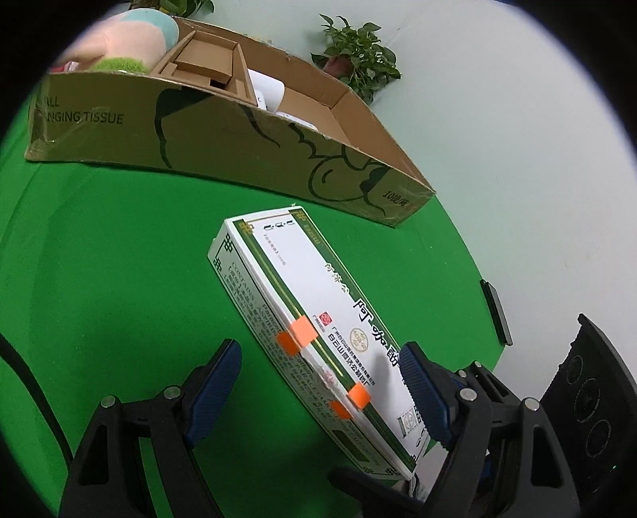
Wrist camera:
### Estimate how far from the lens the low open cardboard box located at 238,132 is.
About 14.1 cm from the camera.

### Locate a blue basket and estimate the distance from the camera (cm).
I can't find the blue basket in this picture.

